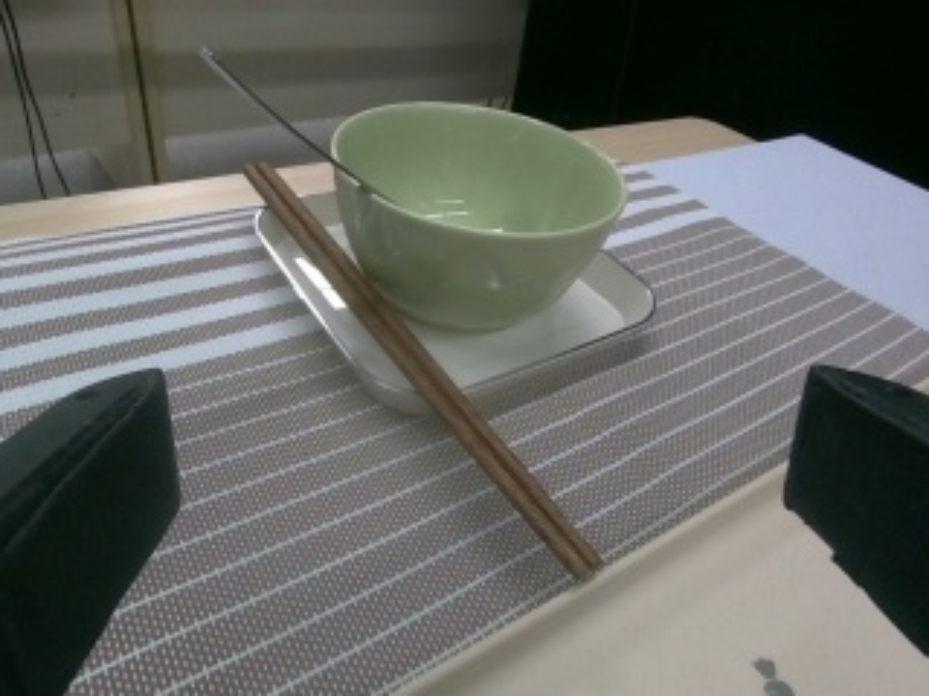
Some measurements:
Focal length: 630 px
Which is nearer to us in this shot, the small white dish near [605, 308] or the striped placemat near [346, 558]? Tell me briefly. The striped placemat, it seems.
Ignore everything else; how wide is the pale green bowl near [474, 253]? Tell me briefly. Around 10.0 centimetres, I'd say.
